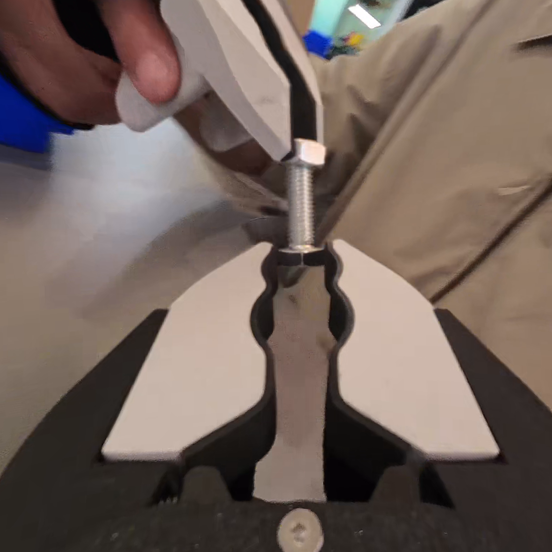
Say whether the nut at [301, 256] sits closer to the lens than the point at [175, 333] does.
no

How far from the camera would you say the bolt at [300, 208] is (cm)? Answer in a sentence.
Seen from the camera, the bolt at [300, 208] lies at a depth of 12.9 centimetres.

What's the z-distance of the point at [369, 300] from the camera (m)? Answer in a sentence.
The range from the camera to the point at [369, 300] is 0.096 metres.

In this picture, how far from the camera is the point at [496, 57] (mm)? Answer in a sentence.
The camera is separated from the point at [496, 57] by 316 millimetres.

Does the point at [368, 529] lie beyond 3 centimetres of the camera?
yes

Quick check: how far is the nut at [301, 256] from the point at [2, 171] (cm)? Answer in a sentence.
The direct distance between the nut at [301, 256] and the point at [2, 171] works out to 29.7 centimetres.

